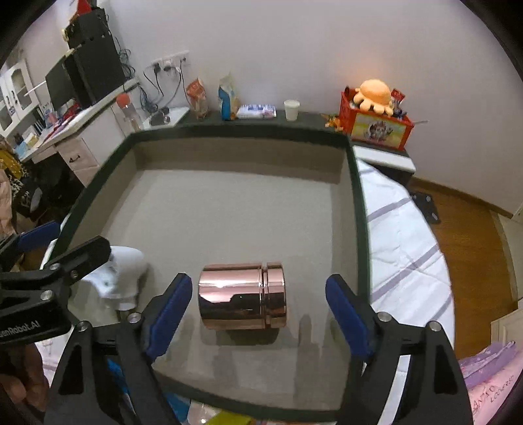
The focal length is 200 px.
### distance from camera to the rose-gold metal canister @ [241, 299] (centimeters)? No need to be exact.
11 centimeters

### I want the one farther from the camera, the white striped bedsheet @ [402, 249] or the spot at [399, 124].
the spot at [399, 124]

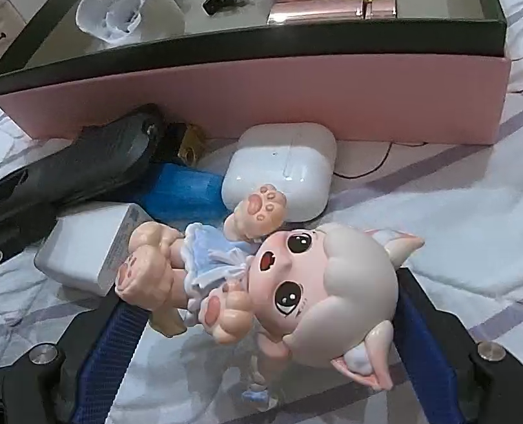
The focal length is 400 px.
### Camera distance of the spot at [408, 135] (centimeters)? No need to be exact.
15 centimeters

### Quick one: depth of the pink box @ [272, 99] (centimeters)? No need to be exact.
15 centimeters

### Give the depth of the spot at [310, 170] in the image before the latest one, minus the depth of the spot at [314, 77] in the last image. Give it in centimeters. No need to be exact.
8 centimeters

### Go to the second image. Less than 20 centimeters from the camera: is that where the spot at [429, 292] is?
yes

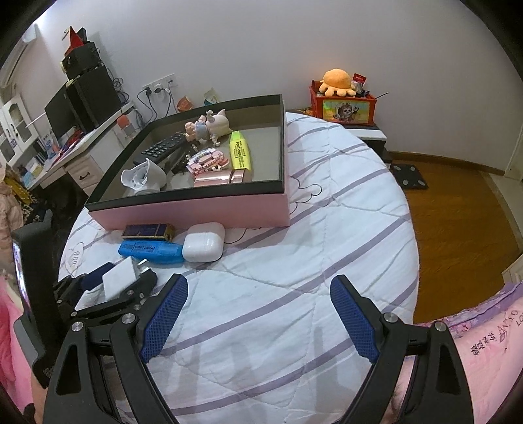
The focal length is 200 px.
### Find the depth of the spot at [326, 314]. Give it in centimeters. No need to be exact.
14 centimeters

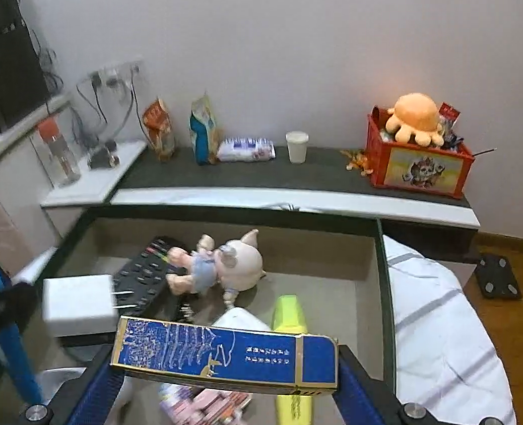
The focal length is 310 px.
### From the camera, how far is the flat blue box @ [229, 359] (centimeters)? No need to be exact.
9 centimeters

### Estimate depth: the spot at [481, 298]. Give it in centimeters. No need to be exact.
102 centimeters

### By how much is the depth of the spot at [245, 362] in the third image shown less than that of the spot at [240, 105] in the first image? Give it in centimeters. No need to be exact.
81 centimeters

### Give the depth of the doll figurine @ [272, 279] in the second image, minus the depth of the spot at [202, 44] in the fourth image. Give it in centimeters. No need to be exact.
-83 centimeters

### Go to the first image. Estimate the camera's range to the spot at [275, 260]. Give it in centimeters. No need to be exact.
17 centimeters

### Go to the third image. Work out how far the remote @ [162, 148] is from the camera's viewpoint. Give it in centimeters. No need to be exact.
28 centimeters

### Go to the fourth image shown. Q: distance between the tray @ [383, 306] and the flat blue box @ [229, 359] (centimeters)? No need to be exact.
14 centimeters

